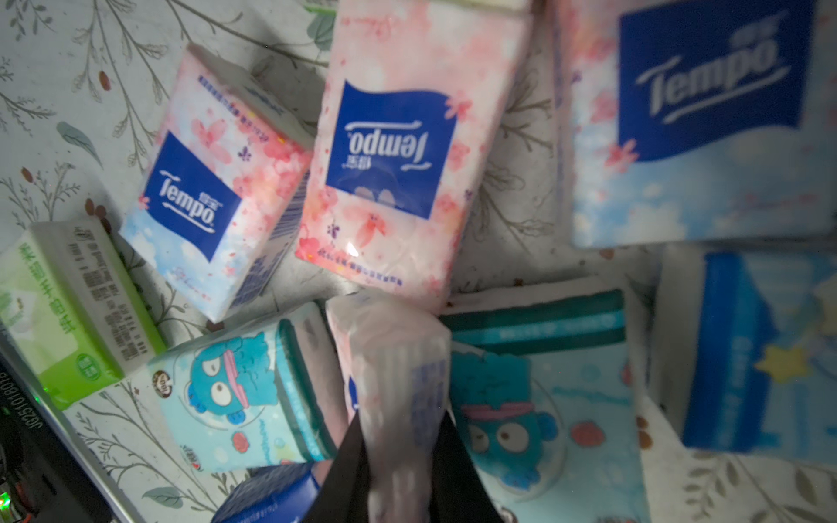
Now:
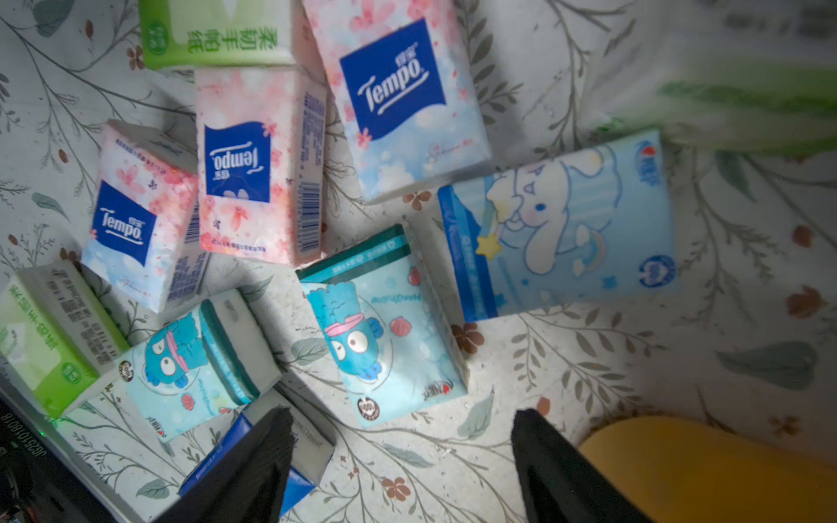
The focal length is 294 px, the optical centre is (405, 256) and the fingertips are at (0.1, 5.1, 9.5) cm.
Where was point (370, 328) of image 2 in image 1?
[539, 426]
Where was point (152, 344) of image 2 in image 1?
[203, 360]
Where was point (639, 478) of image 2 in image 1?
out of view
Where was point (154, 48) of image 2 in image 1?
out of view
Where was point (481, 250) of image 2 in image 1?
[767, 366]
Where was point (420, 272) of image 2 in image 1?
[629, 362]
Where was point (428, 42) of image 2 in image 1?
[809, 14]
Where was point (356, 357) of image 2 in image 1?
[505, 455]
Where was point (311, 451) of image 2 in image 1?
out of view
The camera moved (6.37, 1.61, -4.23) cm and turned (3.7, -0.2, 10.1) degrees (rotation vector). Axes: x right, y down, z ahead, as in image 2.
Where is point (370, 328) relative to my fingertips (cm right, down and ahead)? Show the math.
Match in image 1: (539, 426)
Lens distortion: small
With the camera's turn undone = (539, 426) rotated by (-3.7, 0.2, -10.1) degrees = (576, 425)
Shift in x = 576 - 370 = 206 px
Pixels from centre = 576 - 405 = 171 px
Depth = (focal length * move right - pixels from centre * move ahead) / shift = (294 * 6.37 - 171 * (-4.23)) / 206 = (1872.78 - (-723.33)) / 206 = 2596.11 / 206 = 12.6 cm
Right of the camera ~ -1.5 cm
Down from the camera ~ 2.9 cm
Offset = (right, down, depth) - fingertips = (-1.5, 2.9, 12.6) - (0.1, 5.1, 9.5) = (-1.6, -2.2, 3.1) cm
Would the fingertips close on that exact spot? no
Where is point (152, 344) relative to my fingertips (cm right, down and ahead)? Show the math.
Match in image 1: (203, 360)
Lens distortion: small
With the camera's turn undone = (203, 360) rotated by (-3.7, 0.2, -10.1) degrees = (222, 417)
Shift in y = 417 - 344 = 73 px
Pixels from centre = 417 - 256 = 161 px
Depth = (focal length * move down - pixels from centre * move ahead) / shift = (294 * 1.61 - 161 * (-4.23)) / 73 = (473.34 - (-681.03)) / 73 = 1154.37 / 73 = 15.8 cm
Right of the camera ~ -13.6 cm
Down from the camera ~ 4.4 cm
Offset = (right, down, depth) - fingertips = (-13.6, 4.4, 15.8) - (0.1, 5.1, 9.5) = (-13.7, -0.7, 6.3) cm
Would the fingertips close on that exact spot? no
